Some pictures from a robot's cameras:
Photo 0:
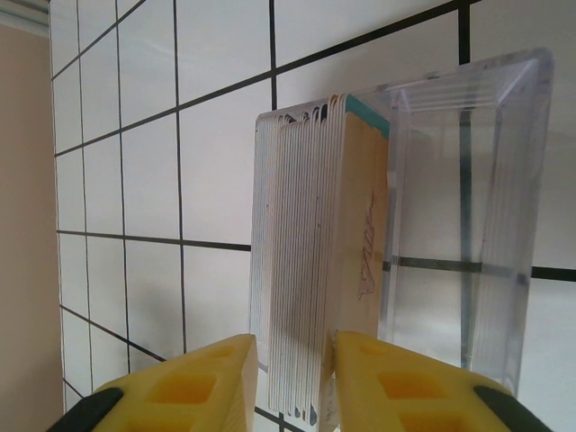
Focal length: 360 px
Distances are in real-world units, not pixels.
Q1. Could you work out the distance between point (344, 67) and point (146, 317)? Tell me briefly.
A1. ~261 millimeters

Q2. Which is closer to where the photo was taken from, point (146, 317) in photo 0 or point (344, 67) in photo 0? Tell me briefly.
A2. Should be point (344, 67) in photo 0.

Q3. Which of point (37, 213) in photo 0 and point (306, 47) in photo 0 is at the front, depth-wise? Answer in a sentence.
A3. Pretty sure it's point (306, 47) in photo 0.

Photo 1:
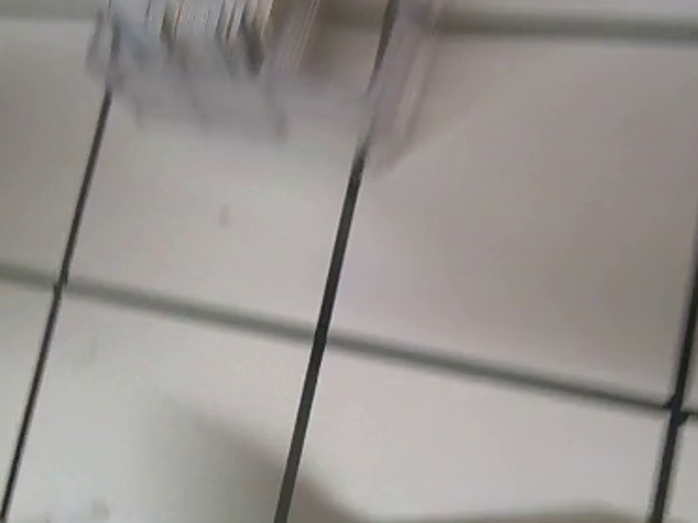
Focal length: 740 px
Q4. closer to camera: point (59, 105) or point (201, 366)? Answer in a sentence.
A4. Point (201, 366) is the nearer one.

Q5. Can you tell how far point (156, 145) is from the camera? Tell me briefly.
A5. About 255 millimeters from the camera.

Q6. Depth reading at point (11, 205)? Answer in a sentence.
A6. That's 274 millimeters.

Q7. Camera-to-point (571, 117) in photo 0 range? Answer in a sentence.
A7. Its depth is about 113 millimeters.

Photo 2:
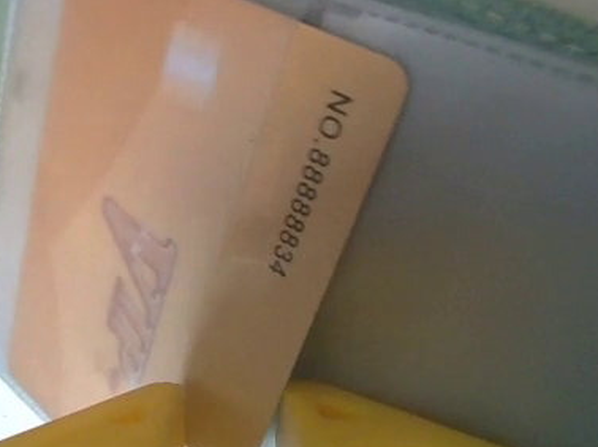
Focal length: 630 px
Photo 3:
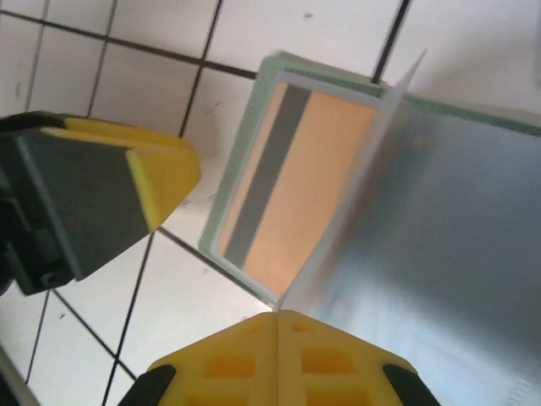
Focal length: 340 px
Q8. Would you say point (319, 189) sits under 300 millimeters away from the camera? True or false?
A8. True.

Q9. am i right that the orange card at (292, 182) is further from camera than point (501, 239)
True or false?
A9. True.

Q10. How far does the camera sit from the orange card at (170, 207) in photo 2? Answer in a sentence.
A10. It's 86 millimeters away.

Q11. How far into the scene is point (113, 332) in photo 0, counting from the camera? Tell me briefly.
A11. 361 millimeters or so.

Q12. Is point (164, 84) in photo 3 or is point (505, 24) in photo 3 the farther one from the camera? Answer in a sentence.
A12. Point (164, 84) in photo 3 is the more distant one.

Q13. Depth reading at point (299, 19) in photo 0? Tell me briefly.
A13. Roughly 185 millimeters from the viewpoint.

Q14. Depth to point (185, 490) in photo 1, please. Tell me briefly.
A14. About 226 millimeters.

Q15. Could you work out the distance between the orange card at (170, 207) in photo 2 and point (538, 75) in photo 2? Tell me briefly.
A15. Roughly 49 millimeters in a straight line.

